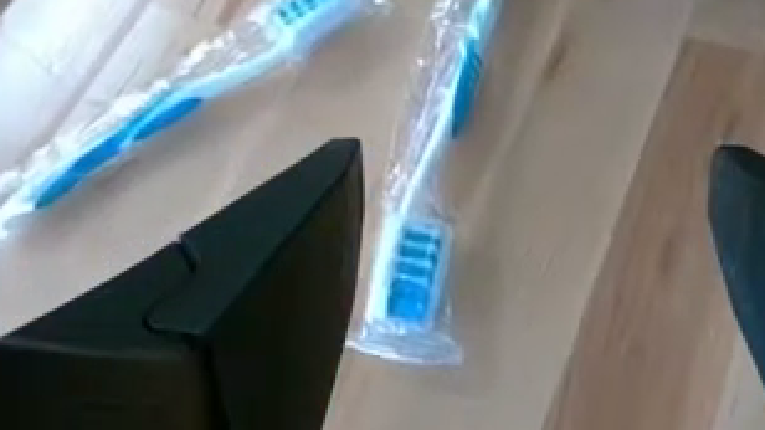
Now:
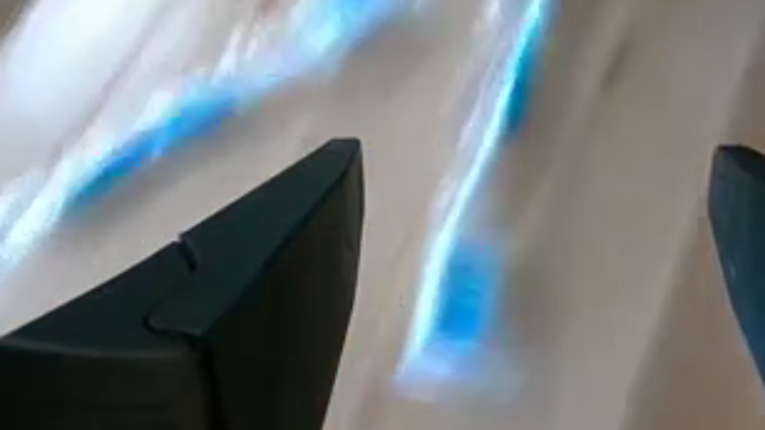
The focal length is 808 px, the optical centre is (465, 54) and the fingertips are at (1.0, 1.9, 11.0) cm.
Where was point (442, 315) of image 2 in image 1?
[394, 291]
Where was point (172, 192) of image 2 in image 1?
[139, 189]
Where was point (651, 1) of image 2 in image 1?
[588, 4]
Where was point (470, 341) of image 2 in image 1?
[420, 316]
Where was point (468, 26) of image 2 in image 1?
[420, 27]
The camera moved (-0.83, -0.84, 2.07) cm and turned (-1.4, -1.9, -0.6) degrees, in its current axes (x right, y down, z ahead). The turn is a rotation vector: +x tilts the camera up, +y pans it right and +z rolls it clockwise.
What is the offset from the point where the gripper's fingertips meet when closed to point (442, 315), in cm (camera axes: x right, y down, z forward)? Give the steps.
Same point in image 1: (394, 291)
Lens distortion: small
Without the rotation = (394, 291) rotated by (1.4, 1.9, 0.6) degrees = (419, 269)
Shift in y = 269 − 315 = -46 px
Pixels from centre = 269 − 54 = 215 px
Depth = (focal length × move down − pixels from centre × move ahead) / shift = (808 × (-0.84) − 215 × 2.07) / (-46) = (-678.72 − 445.05) / (-46) = -1123.77 / (-46) = 24.4 cm
Right of the camera = (x − centre x) × depth / focal length = (442 − 465) × 24.4 / 808 = -0.7 cm
Down from the camera = (y − centre y) × depth / focal length = (315 − 54) × 24.4 / 808 = 7.9 cm
From the fingertips = (right, down, depth) − fingertips = (-0.7, 7.9, 24.4) − (1.0, 1.9, 11.0) = (-1.7, 6.0, 13.4) cm
Between the fingers? no
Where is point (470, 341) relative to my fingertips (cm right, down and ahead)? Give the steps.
Same point in image 1: (420, 316)
Lens distortion: small
Without the rotation = (420, 316) rotated by (1.4, 1.9, 0.6) degrees = (444, 294)
Shift in y = 294 − 341 = -47 px
Pixels from centre = 294 − 54 = 240 px
Depth = (focal length × move down − pixels from centre × move ahead) / shift = (808 × (-0.84) − 240 × 2.07) / (-47) = (-678.72 − 496.8) / (-47) = -1175.52 / (-47) = 25.0 cm
Right of the camera = (x − centre x) × depth / focal length = (470 − 465) × 25.0 / 808 = 0.2 cm
Down from the camera = (y − centre y) × depth / focal length = (341 − 54) × 25.0 / 808 = 8.9 cm
From the fingertips = (right, down, depth) − fingertips = (0.2, 8.9, 25.0) − (1.0, 1.9, 11.0) = (-0.8, 7.0, 14.0) cm
Between the fingers? no
